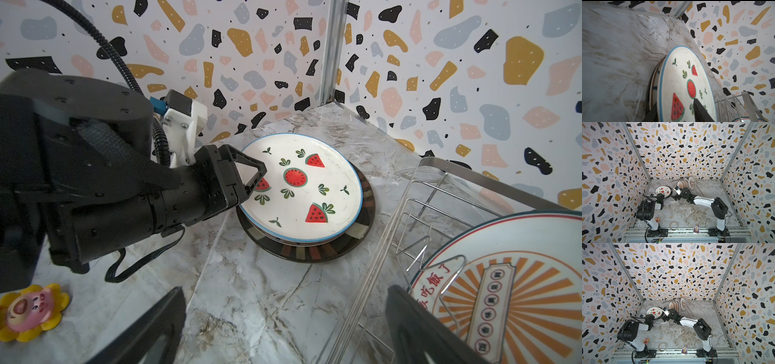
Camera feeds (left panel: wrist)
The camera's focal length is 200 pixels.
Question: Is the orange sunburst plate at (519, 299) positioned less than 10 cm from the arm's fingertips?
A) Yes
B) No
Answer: B

